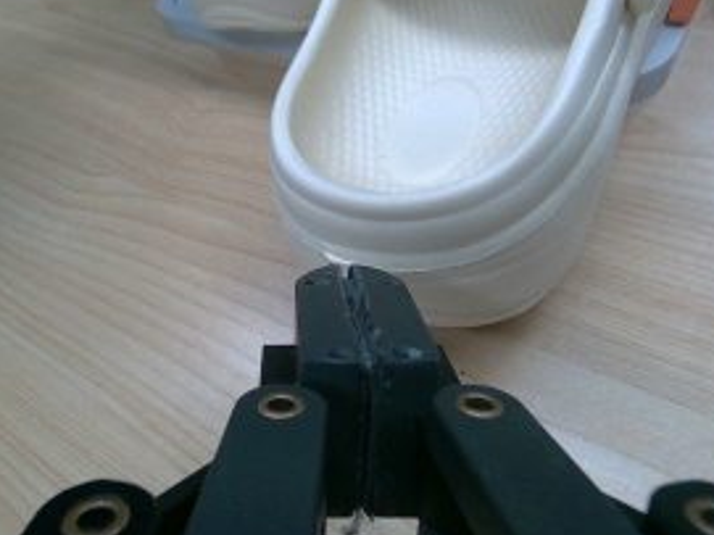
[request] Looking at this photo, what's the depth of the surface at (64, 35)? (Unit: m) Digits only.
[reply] 0.316
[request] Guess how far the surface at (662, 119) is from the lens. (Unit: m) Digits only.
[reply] 0.205
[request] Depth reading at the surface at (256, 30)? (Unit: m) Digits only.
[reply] 0.262
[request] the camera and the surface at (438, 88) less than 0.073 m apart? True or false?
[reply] False.
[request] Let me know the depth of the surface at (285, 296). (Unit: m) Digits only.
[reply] 0.192
